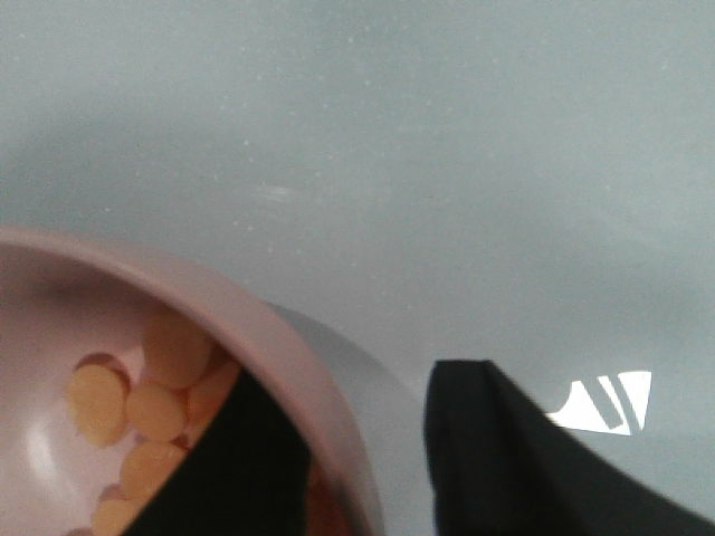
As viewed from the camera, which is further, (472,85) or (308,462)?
(472,85)

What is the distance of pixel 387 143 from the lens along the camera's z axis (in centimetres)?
14.0

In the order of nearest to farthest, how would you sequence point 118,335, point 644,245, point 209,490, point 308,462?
point 209,490 < point 308,462 < point 644,245 < point 118,335

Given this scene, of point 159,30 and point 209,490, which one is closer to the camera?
point 209,490

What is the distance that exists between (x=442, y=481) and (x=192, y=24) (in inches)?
4.93

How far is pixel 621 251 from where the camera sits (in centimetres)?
13.3

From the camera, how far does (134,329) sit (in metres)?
0.152

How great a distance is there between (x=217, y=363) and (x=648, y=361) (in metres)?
0.108

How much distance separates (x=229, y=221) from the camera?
0.495ft

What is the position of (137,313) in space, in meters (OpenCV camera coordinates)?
(-0.058, 0.016, 0.149)

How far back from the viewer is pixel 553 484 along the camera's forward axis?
71 millimetres

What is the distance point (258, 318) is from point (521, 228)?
68 millimetres

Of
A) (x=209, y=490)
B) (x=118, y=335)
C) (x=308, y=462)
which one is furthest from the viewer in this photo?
(x=118, y=335)

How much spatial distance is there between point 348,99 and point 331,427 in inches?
3.15

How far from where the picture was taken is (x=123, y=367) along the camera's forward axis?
15.6 centimetres

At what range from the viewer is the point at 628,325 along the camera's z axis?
0.135 metres

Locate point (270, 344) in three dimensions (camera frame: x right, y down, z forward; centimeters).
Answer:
(-1.8, 2.0, 12.2)

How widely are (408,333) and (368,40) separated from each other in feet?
0.247

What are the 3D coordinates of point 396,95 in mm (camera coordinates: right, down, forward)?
(11, -40, 137)

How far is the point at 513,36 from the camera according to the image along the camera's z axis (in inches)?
5.15

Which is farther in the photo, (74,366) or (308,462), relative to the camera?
(74,366)

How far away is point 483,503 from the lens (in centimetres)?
7.6

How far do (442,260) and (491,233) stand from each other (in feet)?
0.045
